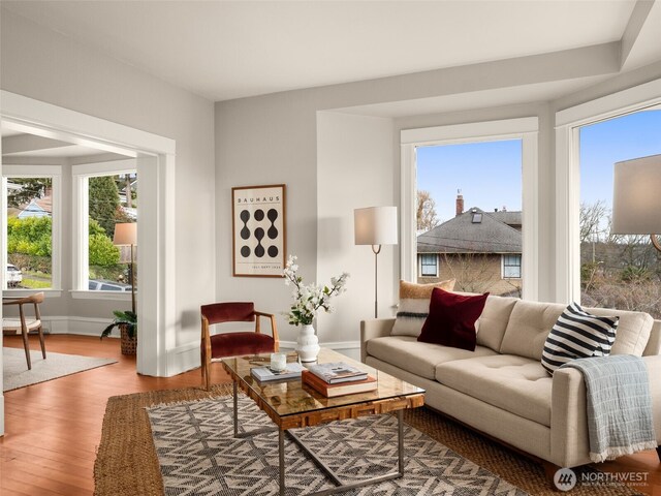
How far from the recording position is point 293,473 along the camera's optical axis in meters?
2.55

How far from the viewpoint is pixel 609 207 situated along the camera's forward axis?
4.12 metres

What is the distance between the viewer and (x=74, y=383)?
429 cm

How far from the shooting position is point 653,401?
2541 millimetres

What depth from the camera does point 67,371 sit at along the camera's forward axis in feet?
15.4

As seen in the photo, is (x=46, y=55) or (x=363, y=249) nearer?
(x=46, y=55)

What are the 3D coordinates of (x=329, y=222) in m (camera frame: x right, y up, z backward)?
(-0.01, 0.25, -4.82)

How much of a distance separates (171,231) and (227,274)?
2.71 feet

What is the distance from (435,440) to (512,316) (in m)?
1.11

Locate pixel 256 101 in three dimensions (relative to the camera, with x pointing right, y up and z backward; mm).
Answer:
(-772, 1527, -5047)

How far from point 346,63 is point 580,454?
3.36 meters

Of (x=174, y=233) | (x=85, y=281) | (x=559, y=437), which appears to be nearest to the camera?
(x=559, y=437)

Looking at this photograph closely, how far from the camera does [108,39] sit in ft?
12.0

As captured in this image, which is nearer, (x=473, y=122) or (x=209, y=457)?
(x=209, y=457)

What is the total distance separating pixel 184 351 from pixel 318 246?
1.67 m

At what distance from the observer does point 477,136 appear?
15.5 feet

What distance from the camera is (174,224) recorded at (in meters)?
4.63

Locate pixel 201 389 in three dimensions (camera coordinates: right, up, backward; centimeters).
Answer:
(-109, -120, -410)

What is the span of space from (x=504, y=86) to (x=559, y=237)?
1433mm

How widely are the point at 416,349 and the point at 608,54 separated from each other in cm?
274

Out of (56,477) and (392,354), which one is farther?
(392,354)

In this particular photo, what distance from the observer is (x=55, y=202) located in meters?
6.93

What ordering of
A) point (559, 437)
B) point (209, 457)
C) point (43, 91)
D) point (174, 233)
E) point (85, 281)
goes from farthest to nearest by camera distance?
point (85, 281)
point (174, 233)
point (43, 91)
point (209, 457)
point (559, 437)
